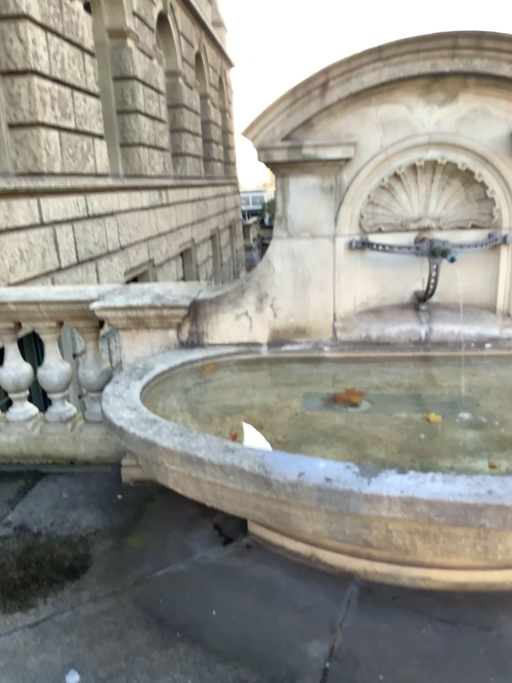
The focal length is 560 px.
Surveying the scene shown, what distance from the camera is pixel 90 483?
10.5 feet

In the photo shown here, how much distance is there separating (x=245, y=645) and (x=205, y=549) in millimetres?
588

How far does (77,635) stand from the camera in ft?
6.91

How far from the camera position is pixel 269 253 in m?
2.84

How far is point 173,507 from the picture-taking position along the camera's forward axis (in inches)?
114

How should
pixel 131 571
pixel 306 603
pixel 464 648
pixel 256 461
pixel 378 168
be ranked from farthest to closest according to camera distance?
pixel 378 168 → pixel 131 571 → pixel 306 603 → pixel 464 648 → pixel 256 461

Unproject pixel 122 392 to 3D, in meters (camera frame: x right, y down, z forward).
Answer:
(-0.56, 0.25, 2.38)

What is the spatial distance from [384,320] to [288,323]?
1.65 ft

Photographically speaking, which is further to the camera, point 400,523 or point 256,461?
point 256,461

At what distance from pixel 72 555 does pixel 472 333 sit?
221 centimetres

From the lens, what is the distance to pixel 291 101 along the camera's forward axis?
251cm

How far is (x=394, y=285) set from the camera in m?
2.94

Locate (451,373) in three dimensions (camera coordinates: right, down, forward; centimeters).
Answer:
(102, 21, 291)

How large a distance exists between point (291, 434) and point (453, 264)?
1.22m

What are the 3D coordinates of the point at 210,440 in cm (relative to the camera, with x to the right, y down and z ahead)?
(-15, 36, 190)

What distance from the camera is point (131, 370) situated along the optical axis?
8.73 feet

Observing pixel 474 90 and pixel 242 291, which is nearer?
pixel 474 90

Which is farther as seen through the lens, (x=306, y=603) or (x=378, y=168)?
(x=378, y=168)

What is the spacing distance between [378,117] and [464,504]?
1844 mm

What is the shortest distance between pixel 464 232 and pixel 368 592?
1.75 meters

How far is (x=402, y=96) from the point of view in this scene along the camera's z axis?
8.49ft

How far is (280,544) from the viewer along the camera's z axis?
8.30ft

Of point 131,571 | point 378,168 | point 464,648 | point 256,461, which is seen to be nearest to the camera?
point 256,461
